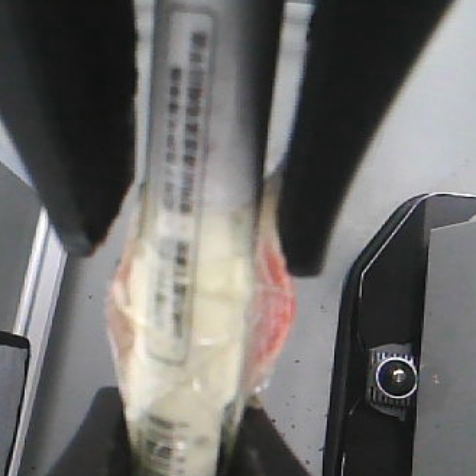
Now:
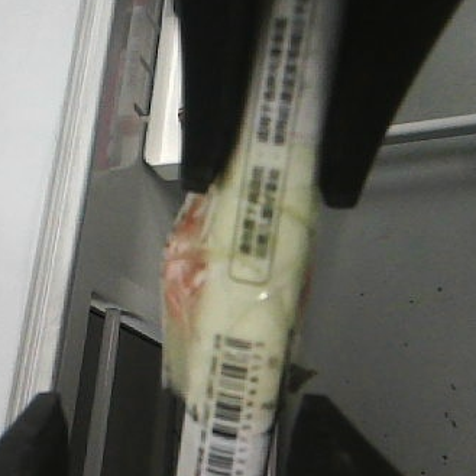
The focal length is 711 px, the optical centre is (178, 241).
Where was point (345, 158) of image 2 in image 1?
moved
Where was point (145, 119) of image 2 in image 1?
out of view
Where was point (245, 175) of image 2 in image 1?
moved
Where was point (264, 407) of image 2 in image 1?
moved
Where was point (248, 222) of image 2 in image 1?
moved
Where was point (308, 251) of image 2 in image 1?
moved
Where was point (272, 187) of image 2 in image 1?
moved
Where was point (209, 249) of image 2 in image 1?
moved
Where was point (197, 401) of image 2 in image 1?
moved
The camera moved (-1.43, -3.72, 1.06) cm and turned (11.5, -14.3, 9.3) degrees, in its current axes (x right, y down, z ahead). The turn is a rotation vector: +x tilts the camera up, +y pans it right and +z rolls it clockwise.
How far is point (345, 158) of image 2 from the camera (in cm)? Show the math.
Match in image 1: it moved, so can't triangulate
Estimated depth: about 10.2 cm
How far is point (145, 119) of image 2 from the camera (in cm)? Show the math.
Match in image 1: out of view, so can't triangulate
Estimated depth: about 51.3 cm
